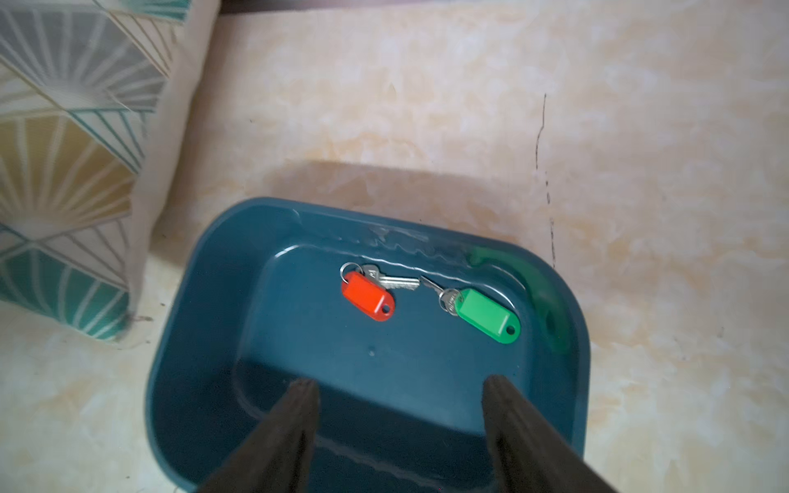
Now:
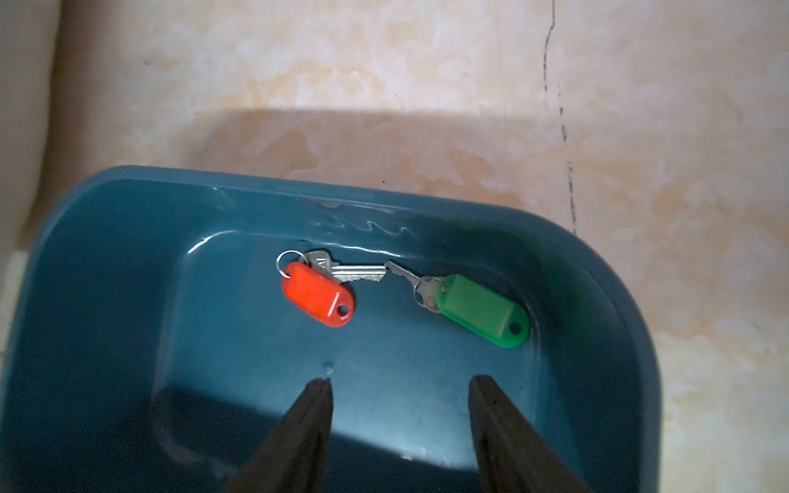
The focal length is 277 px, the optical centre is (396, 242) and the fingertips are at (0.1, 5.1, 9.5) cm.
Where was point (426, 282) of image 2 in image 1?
[448, 293]
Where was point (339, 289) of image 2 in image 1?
[384, 293]
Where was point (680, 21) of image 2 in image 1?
[628, 133]
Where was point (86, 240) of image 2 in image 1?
[221, 244]
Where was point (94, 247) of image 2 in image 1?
[224, 249]
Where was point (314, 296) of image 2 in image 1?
[365, 297]
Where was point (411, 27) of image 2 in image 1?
[446, 118]
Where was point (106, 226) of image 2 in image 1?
[233, 235]
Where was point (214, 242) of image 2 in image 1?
[293, 253]
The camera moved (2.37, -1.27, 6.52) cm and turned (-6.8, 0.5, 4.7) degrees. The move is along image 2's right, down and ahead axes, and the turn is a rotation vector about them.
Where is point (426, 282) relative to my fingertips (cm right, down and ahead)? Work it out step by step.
Match in image 1: (448, 293)
Lens distortion: small
Without the rotation = (448, 293) rotated by (6.8, -0.5, -4.7) degrees = (447, 255)
Disparity in y = 255 - 282 = -27 px
Pixels from centre = 255 - 242 = 13 px
Depth = (focal length × move down - pixels from centre × move ahead) / disparity = (277 × (-1.27) - 13 × 6.52) / (-27) = (-351.79 - 84.76) / (-27) = -436.55 / (-27) = 16.2 cm
Right of the camera = (x - centre x) × depth / focal length = (426 - 396) × 16.2 / 277 = 1.8 cm
Down from the camera = (y - centre y) × depth / focal length = (282 - 242) × 16.2 / 277 = 2.3 cm
Offset = (right, down, depth) - fingertips = (1.8, 2.3, 16.2) - (0.1, 5.1, 9.5) = (1.7, -2.8, 6.7) cm
If I closed now, would that point be between the fingertips? no
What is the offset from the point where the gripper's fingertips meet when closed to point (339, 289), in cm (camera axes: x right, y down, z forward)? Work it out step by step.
Match in image 1: (384, 293)
Lens distortion: small
Without the rotation = (384, 293) rotated by (6.8, -0.5, -4.7) degrees = (385, 261)
Disparity in x = 385 - 339 = 46 px
Pixels from centre = 385 - 396 = -11 px
Depth = (focal length × move right - pixels from centre × move ahead) / disparity = (277 × 2.37 - (-11) × 6.52) / 46 = (656.49 - (-71.72)) / 46 = 728.21 / 46 = 15.8 cm
Right of the camera ≈ -3.3 cm
Down from the camera ≈ 2.5 cm
Offset = (right, down, depth) - fingertips = (-3.3, 2.5, 15.8) - (0.1, 5.1, 9.5) = (-3.4, -2.6, 6.3) cm
If I closed now, would that point be between the fingertips? no
